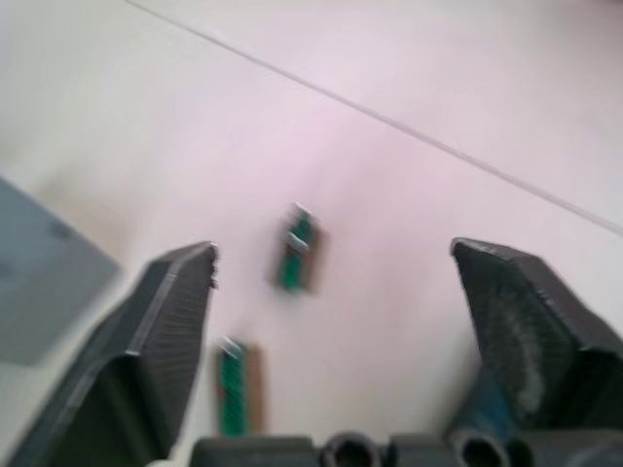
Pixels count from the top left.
| greater camera distance (the spot at (105,322), the spot at (459,259)) | the spot at (459,259) |
| the spot at (38,358) z distance from camera | 20.4 cm |
| distance camera to the spot at (521,271) | 7.3 cm |
